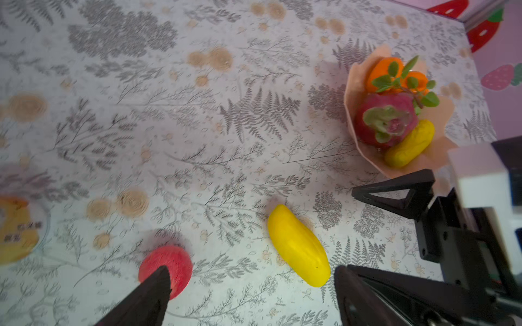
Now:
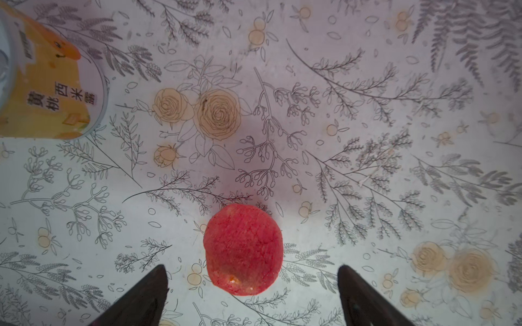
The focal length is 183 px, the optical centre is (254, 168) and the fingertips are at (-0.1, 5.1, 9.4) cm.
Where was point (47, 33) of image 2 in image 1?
[7, 198]
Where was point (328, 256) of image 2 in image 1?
[227, 257]
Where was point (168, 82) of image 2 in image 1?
[95, 196]
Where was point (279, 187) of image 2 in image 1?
[183, 229]
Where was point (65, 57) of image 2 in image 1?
[20, 208]
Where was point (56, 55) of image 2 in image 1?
[16, 208]
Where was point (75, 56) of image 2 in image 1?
[25, 204]
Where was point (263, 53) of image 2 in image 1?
[152, 161]
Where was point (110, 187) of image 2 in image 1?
[61, 280]
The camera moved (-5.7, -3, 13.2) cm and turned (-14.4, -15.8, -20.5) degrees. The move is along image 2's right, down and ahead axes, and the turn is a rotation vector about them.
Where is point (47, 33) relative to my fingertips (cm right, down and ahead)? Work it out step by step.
Match in image 1: (7, 198)
Lens distortion: small
Without the rotation = (7, 198) rotated by (14.4, 15.8, 20.5) degrees = (117, 89)
Shift in x = 117 - 47 = 70 px
Pixels from centre = 117 - 254 = -137 px
Depth = (focal length * move right - pixels from centre * move ahead) / shift = (183 * (-5.7) - (-137) * 13.2) / 70 = (-1043.1 - (-1808.4)) / 70 = 765.3 / 70 = 10.9 cm
Right of the camera: about -12.4 cm
Down from the camera: about -7.6 cm
From the fingertips = (right, down, depth) - fingertips = (-12.4, -7.6, 10.9) - (-0.1, 5.1, 9.4) = (-12.3, -12.7, 1.5) cm
Would the fingertips close on that exact spot? no
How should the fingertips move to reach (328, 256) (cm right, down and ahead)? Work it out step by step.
Match in image 1: (227, 257)
Lens distortion: small
Without the rotation = (227, 257) rotated by (14.4, 15.8, 20.5) degrees = (258, 200)
Shift in x = 258 - 328 = -70 px
Pixels from centre = 258 - 254 = 4 px
Depth = (focal length * move right - pixels from centre * move ahead) / shift = (183 * (-5.7) - 4 * 13.2) / (-70) = (-1043.1 - 52.8) / (-70) = -1095.9 / (-70) = 15.7 cm
Right of the camera: about 6.3 cm
Down from the camera: about 7.0 cm
From the fingertips = (right, down, depth) - fingertips = (6.3, 7.0, 15.7) - (-0.1, 5.1, 9.4) = (6.4, 1.9, 6.3) cm
Would the fingertips close on that exact spot? no
